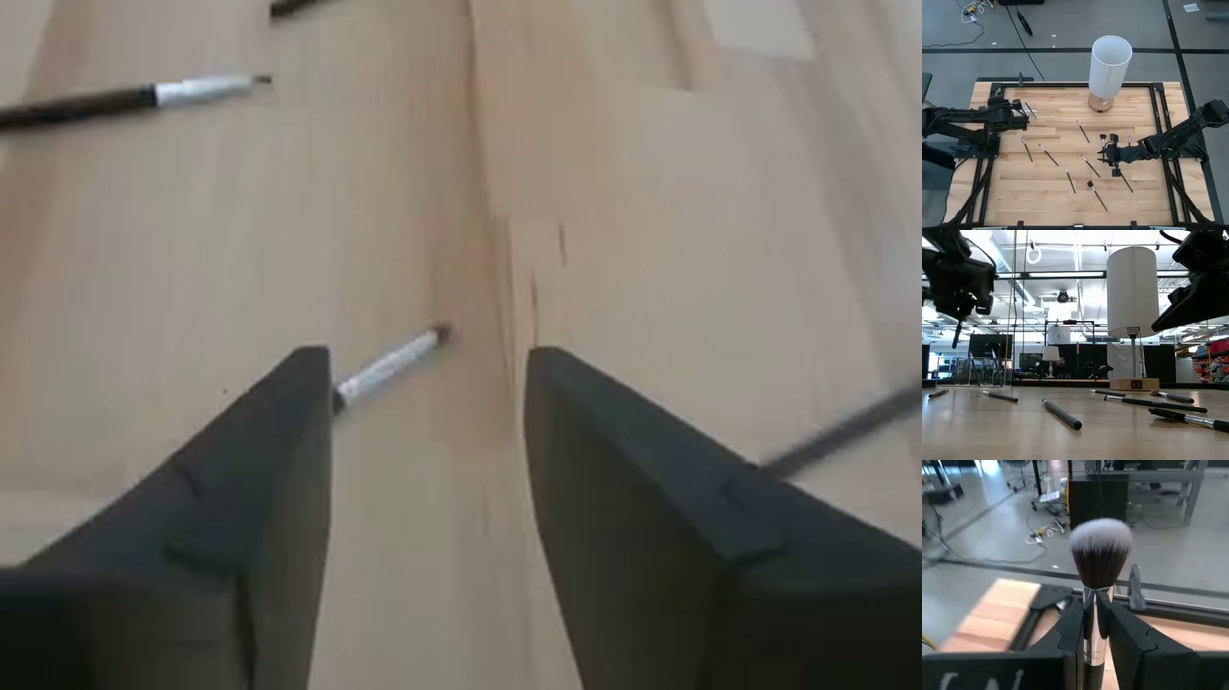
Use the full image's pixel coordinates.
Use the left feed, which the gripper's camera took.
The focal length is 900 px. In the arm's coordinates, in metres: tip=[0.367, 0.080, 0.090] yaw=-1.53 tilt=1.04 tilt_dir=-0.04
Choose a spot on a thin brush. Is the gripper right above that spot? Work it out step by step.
Thin brush: pixel (388, 364)
Spot straight below the gripper: (329, 630)
Error right in the image: about 0.013 m
Error up in the image: about 0.064 m
Image right, in the arm's axes = (cos(yaw), sin(yaw)) = (cos(-1.53), sin(-1.53)) = (0.041, -0.999)
Image up, in the arm's axes = (-sin(yaw), cos(yaw)) = (0.999, 0.041)
Move = error right * image right + error up * image up = 0.013 * (0.041, -0.999) + 0.064 * (0.999, 0.041) = (0.064, -0.010) m
New position = tip + move = (0.367, 0.080) + (0.064, -0.010) = (0.431, 0.070) m
Length of the move = sqrt(0.064^2 + (-0.010)^2) = 0.065 m
Lined up (within 0.02 m)? 0.065 >= 0.02, so no
